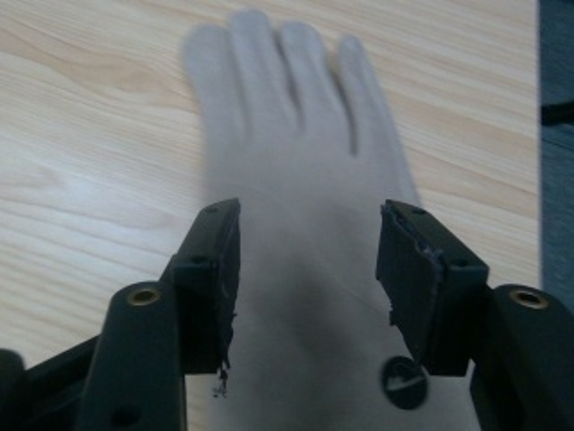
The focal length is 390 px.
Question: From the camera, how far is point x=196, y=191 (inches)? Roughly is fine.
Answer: 6 in

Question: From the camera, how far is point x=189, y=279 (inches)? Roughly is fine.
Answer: 3 in

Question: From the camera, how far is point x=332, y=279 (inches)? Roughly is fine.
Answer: 5 in

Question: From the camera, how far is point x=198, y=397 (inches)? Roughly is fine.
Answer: 4 in

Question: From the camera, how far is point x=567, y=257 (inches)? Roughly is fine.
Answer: 36 in

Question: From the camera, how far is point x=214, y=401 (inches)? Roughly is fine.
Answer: 4 in

